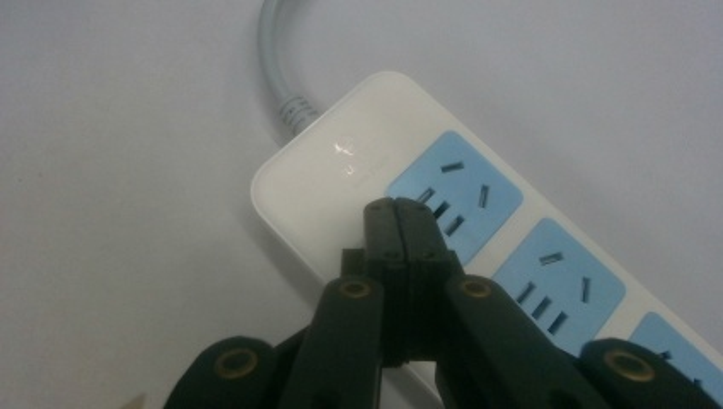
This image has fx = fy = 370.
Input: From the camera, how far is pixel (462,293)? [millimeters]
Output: 71 mm
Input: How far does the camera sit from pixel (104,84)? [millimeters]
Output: 151 mm
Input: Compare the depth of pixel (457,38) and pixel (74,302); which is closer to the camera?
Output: pixel (74,302)
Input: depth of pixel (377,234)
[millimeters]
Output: 83 mm
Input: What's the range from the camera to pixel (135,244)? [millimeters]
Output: 135 mm
